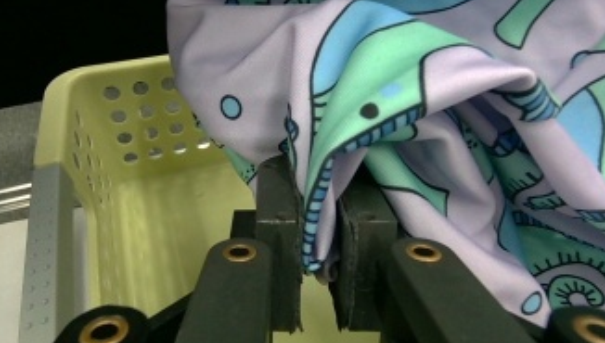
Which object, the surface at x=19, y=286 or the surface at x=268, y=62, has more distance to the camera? the surface at x=19, y=286
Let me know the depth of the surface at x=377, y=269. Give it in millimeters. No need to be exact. 78mm
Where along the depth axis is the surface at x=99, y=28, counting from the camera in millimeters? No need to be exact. 1048mm
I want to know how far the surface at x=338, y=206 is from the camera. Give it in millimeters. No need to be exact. 85mm
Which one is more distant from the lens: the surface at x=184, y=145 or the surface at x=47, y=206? the surface at x=184, y=145
